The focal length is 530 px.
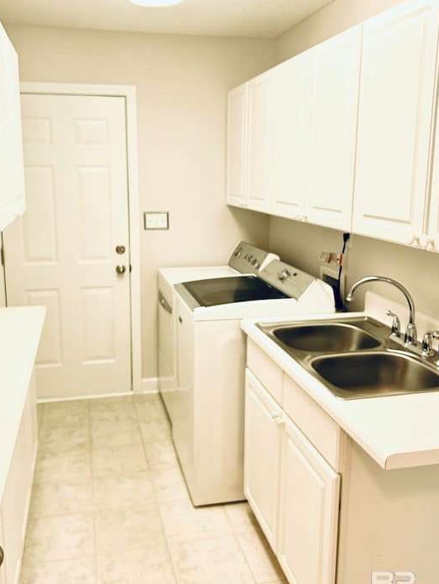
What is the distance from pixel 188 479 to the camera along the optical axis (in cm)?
271

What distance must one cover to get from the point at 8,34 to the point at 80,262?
4.89 feet

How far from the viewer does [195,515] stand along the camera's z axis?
2530 millimetres

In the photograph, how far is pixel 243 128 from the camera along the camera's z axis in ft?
10.6

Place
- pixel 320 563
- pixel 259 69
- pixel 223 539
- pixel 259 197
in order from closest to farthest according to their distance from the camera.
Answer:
pixel 320 563
pixel 223 539
pixel 259 197
pixel 259 69

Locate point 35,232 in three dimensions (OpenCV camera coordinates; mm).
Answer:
(-1220, -397, 3447)

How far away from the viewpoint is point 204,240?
373 centimetres

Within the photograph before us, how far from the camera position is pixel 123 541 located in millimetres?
2344

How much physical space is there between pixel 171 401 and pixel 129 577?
1.21 metres

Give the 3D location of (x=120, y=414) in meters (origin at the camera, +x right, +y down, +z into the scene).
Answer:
(-0.66, 0.82, 3.53)

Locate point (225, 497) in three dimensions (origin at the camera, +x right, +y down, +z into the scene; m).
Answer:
(0.03, 1.00, 2.60)

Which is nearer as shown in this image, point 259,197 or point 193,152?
point 259,197

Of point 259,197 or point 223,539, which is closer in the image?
point 223,539

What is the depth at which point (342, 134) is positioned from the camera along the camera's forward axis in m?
2.04

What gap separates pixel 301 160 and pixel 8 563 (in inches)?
76.4

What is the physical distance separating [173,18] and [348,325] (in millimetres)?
2093

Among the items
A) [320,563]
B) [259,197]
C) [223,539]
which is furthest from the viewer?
[259,197]

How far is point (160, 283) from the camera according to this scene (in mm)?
3527

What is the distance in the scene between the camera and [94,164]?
11.4 ft

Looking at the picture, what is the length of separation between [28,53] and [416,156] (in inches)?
104

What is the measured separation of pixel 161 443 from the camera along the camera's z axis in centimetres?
317

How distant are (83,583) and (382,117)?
2.07 meters

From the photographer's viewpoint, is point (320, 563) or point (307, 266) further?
point (307, 266)
